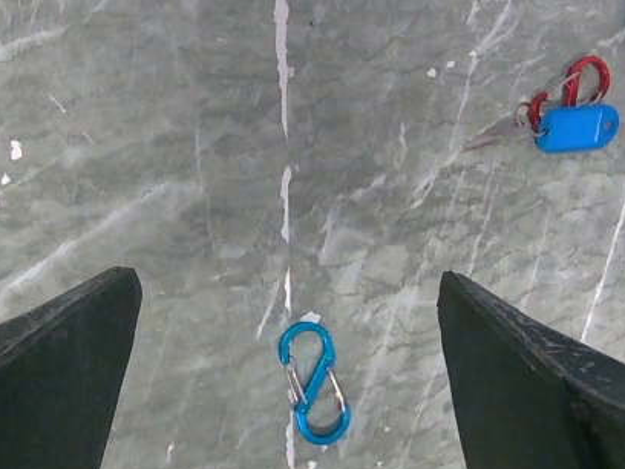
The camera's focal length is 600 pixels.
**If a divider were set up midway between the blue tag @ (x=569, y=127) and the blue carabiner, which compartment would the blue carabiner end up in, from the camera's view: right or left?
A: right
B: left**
B

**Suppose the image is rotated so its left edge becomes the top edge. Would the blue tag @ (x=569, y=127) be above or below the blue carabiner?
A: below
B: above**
A

